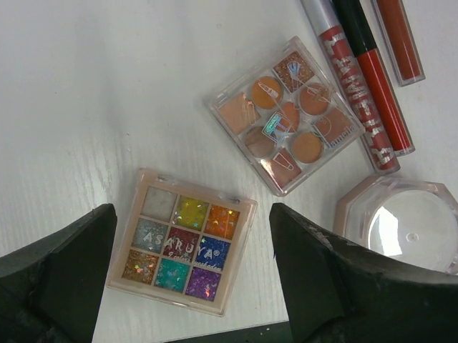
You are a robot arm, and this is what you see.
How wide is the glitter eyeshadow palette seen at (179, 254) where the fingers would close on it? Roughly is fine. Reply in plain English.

Somewhere near 0.07 m.

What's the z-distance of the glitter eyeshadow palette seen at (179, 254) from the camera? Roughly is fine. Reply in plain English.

0.18 m.

